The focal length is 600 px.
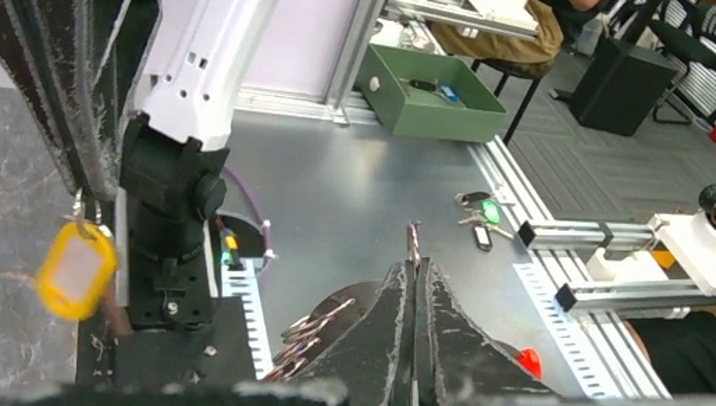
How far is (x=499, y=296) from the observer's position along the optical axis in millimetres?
720

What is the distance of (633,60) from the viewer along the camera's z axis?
9.940 ft

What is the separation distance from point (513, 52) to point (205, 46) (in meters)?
1.20

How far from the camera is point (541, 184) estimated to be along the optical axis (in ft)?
8.47

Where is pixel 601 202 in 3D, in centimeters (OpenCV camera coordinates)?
(111.1, -0.3, 264.0)

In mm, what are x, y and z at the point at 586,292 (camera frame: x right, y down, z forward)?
(291, 115, 740)

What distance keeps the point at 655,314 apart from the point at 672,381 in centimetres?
9.6

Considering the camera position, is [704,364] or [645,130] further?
[645,130]

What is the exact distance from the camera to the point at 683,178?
3138mm

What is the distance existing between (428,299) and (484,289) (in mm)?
629

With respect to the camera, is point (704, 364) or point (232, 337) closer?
point (232, 337)

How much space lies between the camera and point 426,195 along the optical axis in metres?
0.83

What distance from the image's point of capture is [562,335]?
0.70m

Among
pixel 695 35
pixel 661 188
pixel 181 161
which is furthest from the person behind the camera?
pixel 695 35

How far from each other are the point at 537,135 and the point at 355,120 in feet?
7.31

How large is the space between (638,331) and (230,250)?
0.57 meters

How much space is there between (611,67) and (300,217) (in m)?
2.87

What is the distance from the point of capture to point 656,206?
2.79 m

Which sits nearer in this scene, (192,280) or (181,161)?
(181,161)

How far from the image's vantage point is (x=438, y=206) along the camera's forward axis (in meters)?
0.82

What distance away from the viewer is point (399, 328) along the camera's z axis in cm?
9.9

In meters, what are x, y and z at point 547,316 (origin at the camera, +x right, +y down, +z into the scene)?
(0.233, 0.140, 0.720)

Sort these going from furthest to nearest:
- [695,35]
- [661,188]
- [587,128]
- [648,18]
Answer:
[695,35]
[648,18]
[587,128]
[661,188]
